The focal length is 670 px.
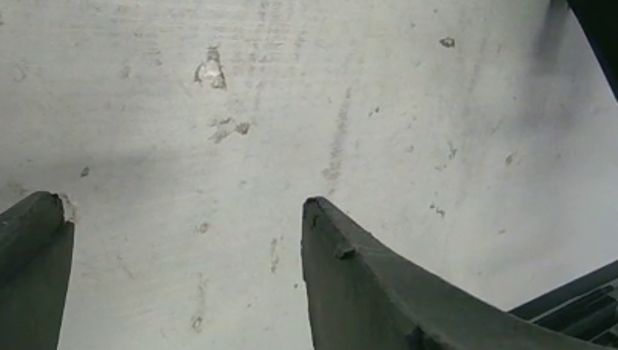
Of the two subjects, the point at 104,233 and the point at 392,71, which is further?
the point at 392,71

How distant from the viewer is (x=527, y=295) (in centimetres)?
42.8

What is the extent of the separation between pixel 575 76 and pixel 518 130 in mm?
55

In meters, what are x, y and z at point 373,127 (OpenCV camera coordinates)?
(0.024, -0.019, 0.265)

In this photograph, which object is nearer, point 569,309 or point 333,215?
point 333,215

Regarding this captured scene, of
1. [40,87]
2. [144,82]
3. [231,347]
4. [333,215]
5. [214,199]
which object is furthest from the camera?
[231,347]

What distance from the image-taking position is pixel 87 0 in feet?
0.528

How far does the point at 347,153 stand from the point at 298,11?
0.210 ft

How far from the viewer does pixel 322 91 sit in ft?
0.776

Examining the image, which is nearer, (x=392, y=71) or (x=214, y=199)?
(x=214, y=199)

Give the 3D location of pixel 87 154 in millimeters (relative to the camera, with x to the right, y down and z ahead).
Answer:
(-61, -5, 176)

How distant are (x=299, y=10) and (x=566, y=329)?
0.363 m

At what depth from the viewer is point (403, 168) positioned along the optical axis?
0.945ft

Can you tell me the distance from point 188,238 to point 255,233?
2.9cm

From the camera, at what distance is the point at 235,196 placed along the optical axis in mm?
222

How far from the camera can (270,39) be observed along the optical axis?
21.1 centimetres

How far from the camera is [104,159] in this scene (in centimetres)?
18.0

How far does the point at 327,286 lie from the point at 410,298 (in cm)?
3.2

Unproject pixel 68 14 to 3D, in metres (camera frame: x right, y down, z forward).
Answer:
(-0.060, -0.040, 0.158)

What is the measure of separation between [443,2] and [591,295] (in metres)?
0.320

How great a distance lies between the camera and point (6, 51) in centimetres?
15.0

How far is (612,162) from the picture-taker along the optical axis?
0.458 m

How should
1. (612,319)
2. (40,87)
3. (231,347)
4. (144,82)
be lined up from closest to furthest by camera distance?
(40,87), (144,82), (231,347), (612,319)
